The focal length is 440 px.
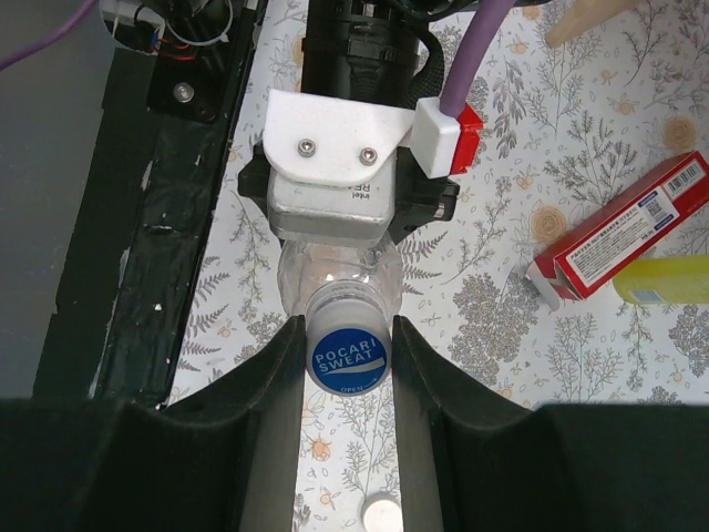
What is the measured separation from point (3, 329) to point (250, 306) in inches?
9.15

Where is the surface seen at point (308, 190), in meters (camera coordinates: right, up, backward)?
(-0.015, 0.026, -0.139)

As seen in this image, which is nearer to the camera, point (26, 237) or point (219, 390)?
point (219, 390)

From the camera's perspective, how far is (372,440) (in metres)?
0.425

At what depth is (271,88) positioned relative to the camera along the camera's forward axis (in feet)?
1.435

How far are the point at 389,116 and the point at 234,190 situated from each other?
312 mm

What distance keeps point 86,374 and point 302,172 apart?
38.3cm

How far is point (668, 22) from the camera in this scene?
47.5 cm

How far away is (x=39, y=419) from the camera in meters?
0.033

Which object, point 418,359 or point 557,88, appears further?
point 557,88

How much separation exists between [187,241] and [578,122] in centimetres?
42.4

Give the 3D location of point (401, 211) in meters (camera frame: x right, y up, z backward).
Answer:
(0.016, 0.021, -0.150)

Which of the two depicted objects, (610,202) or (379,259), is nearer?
(379,259)

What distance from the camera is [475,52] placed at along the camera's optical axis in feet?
0.367

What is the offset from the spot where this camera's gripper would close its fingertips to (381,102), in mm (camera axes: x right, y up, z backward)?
(14, 97, -52)

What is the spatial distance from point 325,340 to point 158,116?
1.274 ft

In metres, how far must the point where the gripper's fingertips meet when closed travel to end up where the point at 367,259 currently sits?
0.026

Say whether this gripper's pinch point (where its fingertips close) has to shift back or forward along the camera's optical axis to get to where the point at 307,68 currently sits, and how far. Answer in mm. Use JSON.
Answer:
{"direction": "forward", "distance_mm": 67}

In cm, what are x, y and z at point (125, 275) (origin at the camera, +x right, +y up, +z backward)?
(-22.1, -0.4, -41.7)

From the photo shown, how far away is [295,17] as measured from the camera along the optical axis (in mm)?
444

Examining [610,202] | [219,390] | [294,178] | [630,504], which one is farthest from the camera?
[610,202]

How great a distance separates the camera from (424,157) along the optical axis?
0.437ft

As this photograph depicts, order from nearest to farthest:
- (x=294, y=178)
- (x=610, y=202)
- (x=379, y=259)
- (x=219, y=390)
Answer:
(x=219, y=390)
(x=294, y=178)
(x=379, y=259)
(x=610, y=202)

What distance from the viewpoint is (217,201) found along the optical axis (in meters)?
0.431

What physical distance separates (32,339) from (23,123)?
0.687 feet

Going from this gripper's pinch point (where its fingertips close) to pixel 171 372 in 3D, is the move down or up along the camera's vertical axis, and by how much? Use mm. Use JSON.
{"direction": "down", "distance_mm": 80}

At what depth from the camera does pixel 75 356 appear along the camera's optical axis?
409 mm
